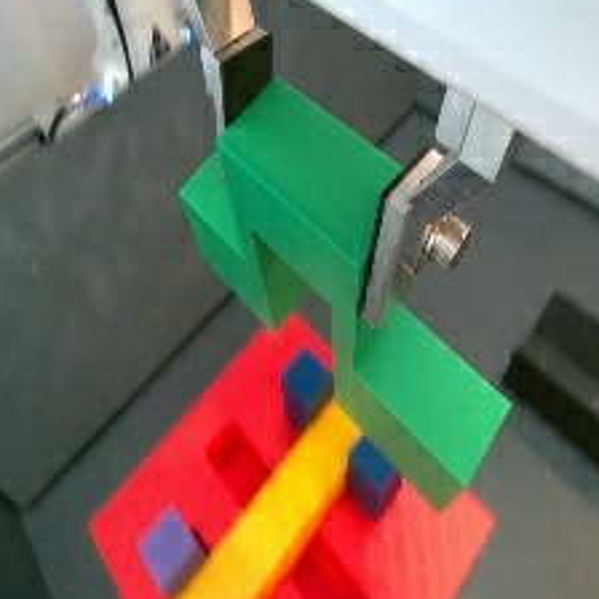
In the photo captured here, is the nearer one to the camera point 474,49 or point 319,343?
point 474,49

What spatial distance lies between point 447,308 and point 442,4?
43.4 centimetres

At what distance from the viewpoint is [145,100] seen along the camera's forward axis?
0.449 metres

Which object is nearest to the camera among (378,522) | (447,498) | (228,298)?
(447,498)

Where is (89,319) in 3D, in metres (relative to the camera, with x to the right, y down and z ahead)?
(-0.219, 0.016, 0.425)

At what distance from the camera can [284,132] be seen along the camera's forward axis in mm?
153

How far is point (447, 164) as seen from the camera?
3.99 inches

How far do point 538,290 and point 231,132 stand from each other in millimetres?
438

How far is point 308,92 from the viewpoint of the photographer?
0.547 meters

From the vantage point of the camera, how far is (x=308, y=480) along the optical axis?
0.314 m

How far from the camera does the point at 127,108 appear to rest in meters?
0.440

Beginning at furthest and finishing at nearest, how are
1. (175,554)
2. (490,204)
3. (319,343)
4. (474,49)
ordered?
(490,204), (319,343), (175,554), (474,49)

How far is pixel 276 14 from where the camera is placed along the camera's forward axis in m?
0.519

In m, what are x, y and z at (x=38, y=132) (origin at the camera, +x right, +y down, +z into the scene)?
(-0.487, -0.235, 0.759)

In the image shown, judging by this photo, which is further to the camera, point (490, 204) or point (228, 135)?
point (490, 204)

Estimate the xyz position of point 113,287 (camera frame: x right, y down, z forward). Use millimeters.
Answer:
(-198, -9, 436)

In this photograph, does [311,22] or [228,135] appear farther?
[311,22]

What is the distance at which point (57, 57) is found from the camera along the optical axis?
796 millimetres

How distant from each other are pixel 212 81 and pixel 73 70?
2.795 feet

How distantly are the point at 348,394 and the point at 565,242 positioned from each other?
1.418 feet

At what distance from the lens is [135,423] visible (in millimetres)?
437

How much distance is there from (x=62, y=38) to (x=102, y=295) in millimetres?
580

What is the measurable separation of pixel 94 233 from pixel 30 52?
531mm
